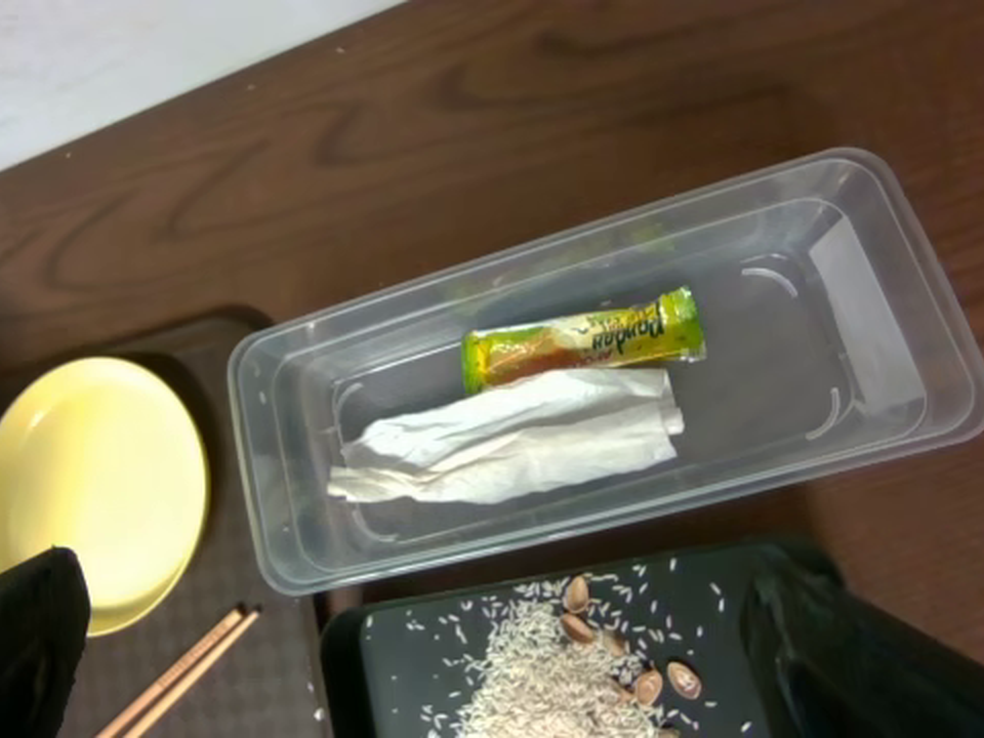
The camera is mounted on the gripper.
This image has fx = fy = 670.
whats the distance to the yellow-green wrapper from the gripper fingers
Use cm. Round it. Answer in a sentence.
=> The gap is 30 cm.
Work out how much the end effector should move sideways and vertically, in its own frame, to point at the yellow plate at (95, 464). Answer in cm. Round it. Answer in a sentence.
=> Move 22 cm left and 19 cm down.
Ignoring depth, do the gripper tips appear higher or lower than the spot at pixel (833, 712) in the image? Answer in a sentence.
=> The gripper tips are higher in the image.
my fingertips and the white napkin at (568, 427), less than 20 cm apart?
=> No
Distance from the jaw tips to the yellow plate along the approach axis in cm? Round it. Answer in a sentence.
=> I'd say 33 cm.
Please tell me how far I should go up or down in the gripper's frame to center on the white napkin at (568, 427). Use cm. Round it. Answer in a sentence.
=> Move the gripper 11 cm down.
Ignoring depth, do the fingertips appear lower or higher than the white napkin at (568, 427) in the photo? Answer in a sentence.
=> In the photo, the fingertips appear lower than the white napkin at (568, 427).
